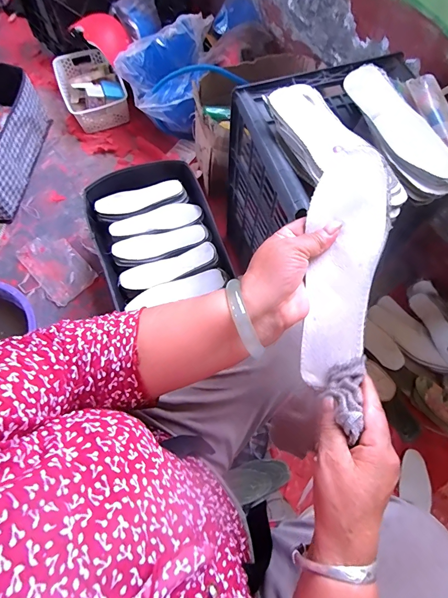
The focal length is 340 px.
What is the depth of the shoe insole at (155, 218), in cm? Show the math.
Edge pixels: (109, 232), (201, 209)
True size: about 24.0 cm
Size in the image = sqrt((201 - 109)^2 + (232 - 209)^2) = 95 px
Distance from the camera = focal length * true size / size in the image = 340 * 24.0 / 95 = 85.9 cm
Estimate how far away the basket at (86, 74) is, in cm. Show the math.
Edge pixels: (77, 51), (104, 131)
True size: about 28.8 cm
Size in the image = sqrt((104 - 77)^2 + (131 - 51)^2) = 84 px
Distance from the camera = focal length * true size / size in the image = 340 * 28.8 / 84 = 116.6 cm
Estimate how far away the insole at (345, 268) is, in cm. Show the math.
Edge pixels: (331, 159), (323, 385)
True size: about 21.2 cm
Size in the image = sqrt((331 - 323)^2 + (385 - 159)^2) = 226 px
Distance from the camera = focal length * true size / size in the image = 340 * 21.2 / 226 = 31.9 cm
